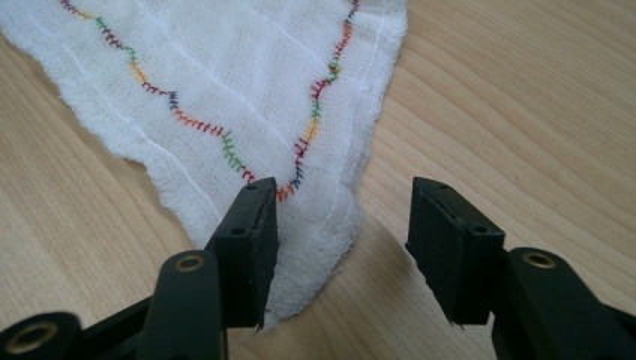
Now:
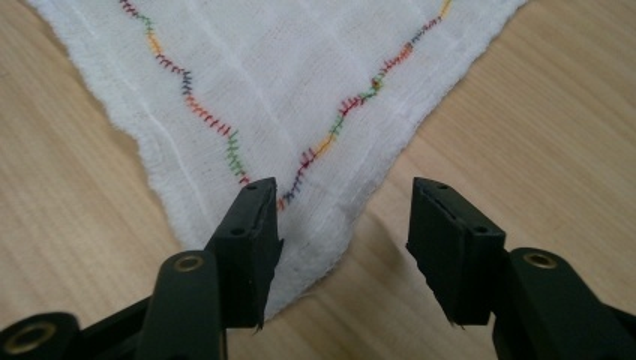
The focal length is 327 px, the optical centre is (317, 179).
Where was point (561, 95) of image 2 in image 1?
[602, 48]
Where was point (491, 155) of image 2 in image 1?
[545, 92]
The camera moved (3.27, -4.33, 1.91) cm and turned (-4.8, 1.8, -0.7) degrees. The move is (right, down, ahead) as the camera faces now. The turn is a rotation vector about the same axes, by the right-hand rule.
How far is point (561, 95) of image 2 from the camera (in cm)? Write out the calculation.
In image 1: (602, 48)
Lens distortion: small
Without the rotation = (602, 48) rotated by (4.8, -1.8, 0.7) degrees = (596, 23)
Shift in y = 23 − 95 = -72 px
Pixels from centre = 23 − 179 = -156 px
Depth = (focal length × move down − pixels from centre × move ahead) / shift = (327 × (-4.33) − (-156) × 1.91) / (-72) = (-1415.91 − (-297.96)) / (-72) = -1117.95 / (-72) = 15.5 cm
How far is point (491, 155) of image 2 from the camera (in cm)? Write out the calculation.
In image 1: (545, 92)
Lens distortion: small
Without the rotation = (545, 92) rotated by (4.8, -1.8, 0.7) degrees = (537, 67)
Shift in y = 67 − 155 = -88 px
Pixels from centre = 67 − 179 = -112 px
Depth = (focal length × move down − pixels from centre × move ahead) / shift = (327 × (-4.33) − (-112) × 1.91) / (-88) = (-1415.91 − (-213.92)) / (-88) = -1201.99 / (-88) = 13.7 cm
